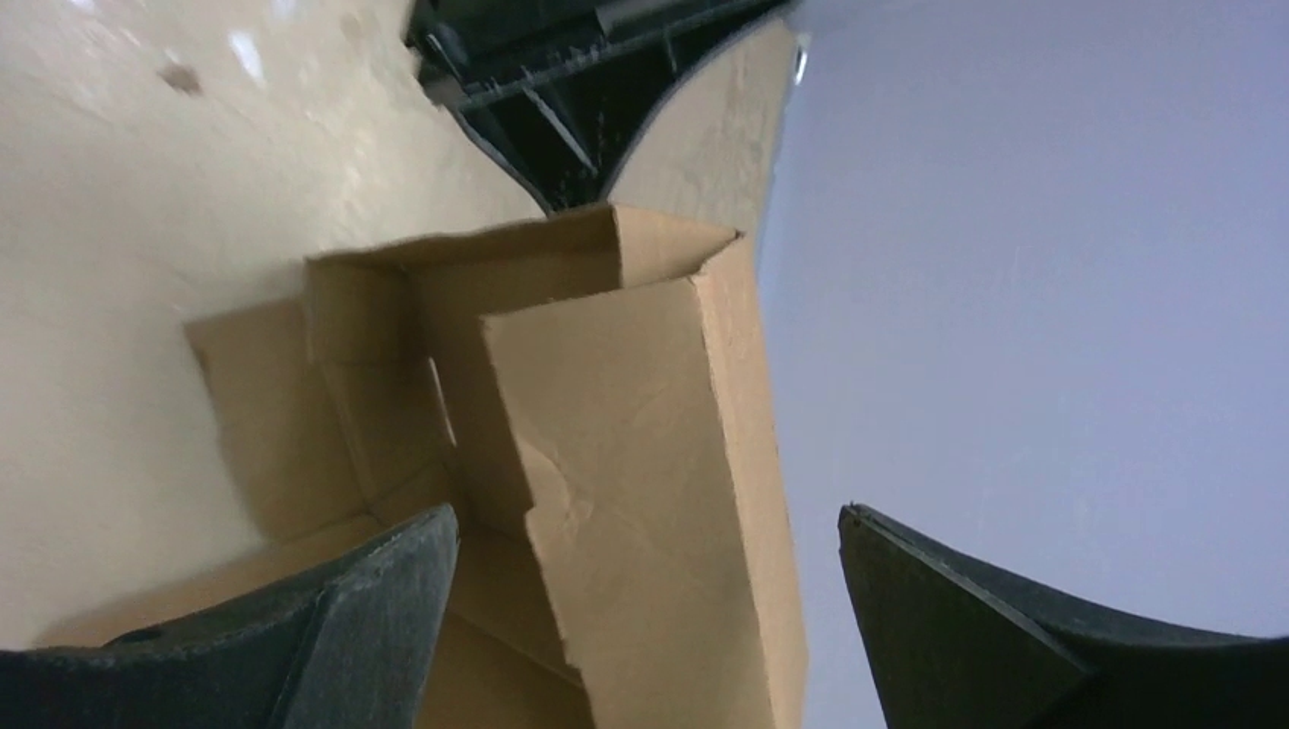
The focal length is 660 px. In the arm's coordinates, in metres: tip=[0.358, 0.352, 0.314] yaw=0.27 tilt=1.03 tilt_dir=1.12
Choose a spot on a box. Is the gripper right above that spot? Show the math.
Box: pixel (538, 375)
Spot straight below the gripper: (234, 378)
Error right in the picture ≈ 0.007 m
Error up in the picture ≈ 0.022 m
Picture right, in the arm's axes = (cos(yaw), sin(yaw)) = (cos(0.27), sin(0.27)) = (0.964, 0.267)
Picture up, in the arm's axes = (-sin(yaw), cos(yaw)) = (-0.267, 0.964)
Move = error right × picture right + error up × picture up = 0.007 × (0.964, 0.267) + 0.022 × (-0.267, 0.964) = (0.001, 0.023) m
Target = tip + move = (0.358, 0.352) + (0.001, 0.023) = (0.359, 0.375) m
Length of the move = √(0.001² + 0.023²) = 0.023 m
Lined up (within 0.02 m)? 0.023 ≥ 0.02, so no
